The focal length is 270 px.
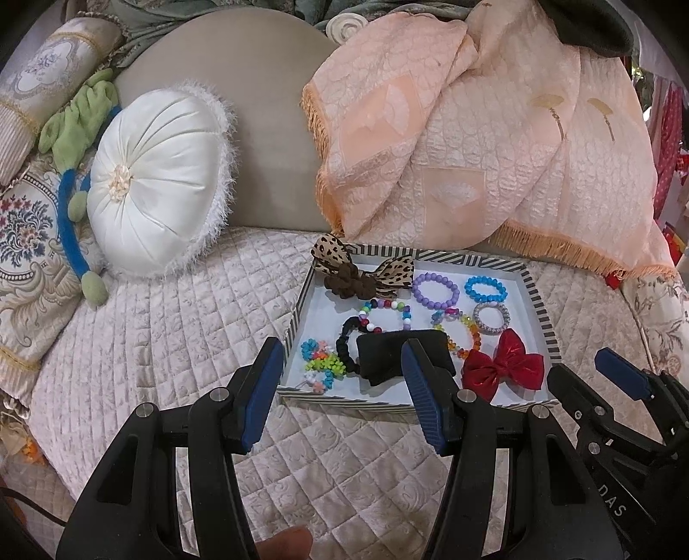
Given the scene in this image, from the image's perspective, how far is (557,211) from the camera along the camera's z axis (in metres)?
0.326

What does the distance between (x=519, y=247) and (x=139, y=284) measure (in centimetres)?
69.3

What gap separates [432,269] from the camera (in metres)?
0.388

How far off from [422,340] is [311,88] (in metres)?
0.406

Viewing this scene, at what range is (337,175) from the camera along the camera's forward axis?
0.366 m

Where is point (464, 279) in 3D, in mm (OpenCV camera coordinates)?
(188, -5, 376)

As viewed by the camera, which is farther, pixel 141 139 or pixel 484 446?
pixel 141 139

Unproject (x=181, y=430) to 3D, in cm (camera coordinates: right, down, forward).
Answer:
(-5.0, 4.7, 6.3)

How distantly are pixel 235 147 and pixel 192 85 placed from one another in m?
0.191

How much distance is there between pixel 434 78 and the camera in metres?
0.294

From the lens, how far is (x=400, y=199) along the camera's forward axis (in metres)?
0.412

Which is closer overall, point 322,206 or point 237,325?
point 237,325

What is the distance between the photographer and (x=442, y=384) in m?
0.084

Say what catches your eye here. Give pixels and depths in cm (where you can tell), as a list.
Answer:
- peach fringed blanket (465, 142): 32.8 cm
- round white pillow (157, 183): 32.9 cm
- blue bracelet (485, 289)
- striped-rim tray (541, 310): 29.2 cm
- purple bracelet (435, 291)
- beige headboard (263, 142): 42.1 cm

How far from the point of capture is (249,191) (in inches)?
19.21

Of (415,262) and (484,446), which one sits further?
(415,262)

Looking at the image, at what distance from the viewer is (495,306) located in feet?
1.103

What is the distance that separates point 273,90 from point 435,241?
15.08 inches
